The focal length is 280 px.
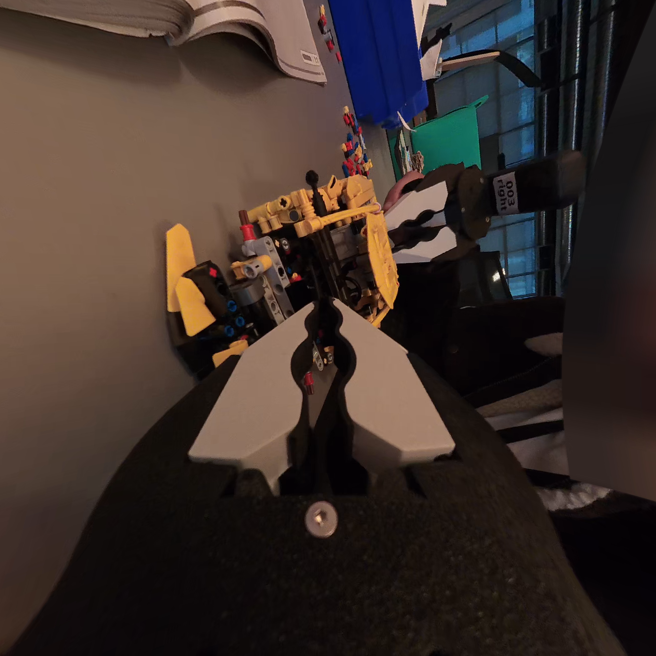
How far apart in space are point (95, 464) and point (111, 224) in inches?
3.36

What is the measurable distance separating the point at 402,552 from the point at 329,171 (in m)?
0.34

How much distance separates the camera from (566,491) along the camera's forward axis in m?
0.23

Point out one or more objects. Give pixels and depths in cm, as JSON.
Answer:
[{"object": "blue bin", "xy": [380, 60], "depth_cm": 38.4}, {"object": "green box", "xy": [447, 142], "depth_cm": 119.0}]

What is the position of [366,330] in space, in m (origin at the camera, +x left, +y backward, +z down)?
(-0.015, -0.109, 0.001)

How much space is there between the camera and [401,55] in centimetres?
37.2

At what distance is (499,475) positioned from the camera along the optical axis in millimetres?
60

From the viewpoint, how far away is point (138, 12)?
107 mm

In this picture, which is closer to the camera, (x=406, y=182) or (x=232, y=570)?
(x=232, y=570)

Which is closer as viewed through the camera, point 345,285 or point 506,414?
point 345,285

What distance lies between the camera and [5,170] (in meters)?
0.08

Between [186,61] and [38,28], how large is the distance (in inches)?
2.78

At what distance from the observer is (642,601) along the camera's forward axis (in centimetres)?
17.7

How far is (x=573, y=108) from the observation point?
4.21 m

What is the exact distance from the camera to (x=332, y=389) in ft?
0.80

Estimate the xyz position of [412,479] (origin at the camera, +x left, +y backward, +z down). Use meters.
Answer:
(-0.018, -0.060, 0.033)

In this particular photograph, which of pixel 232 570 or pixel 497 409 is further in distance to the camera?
pixel 497 409

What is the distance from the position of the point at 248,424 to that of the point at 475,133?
1.51 meters
